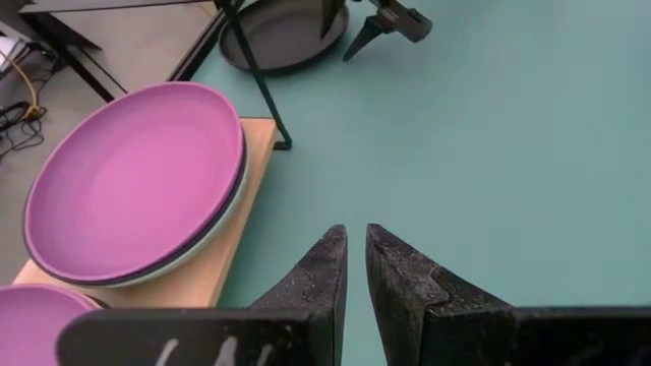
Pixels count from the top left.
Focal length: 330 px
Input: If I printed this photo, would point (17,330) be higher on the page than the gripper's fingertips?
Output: No.
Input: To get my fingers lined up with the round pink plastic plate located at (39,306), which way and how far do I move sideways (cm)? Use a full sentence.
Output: Measured left/right from the fingertips, the round pink plastic plate located at (39,306) sits 21.7 cm left.
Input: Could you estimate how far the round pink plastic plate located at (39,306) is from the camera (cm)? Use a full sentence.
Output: The camera is separated from the round pink plastic plate located at (39,306) by 23.3 cm.
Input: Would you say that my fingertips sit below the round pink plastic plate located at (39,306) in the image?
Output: No.
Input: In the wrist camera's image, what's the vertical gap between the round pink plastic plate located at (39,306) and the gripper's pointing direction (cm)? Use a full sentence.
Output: In the end effector's frame, the round pink plastic plate located at (39,306)'s up/down displacement from the approach line is 10.5 cm down.
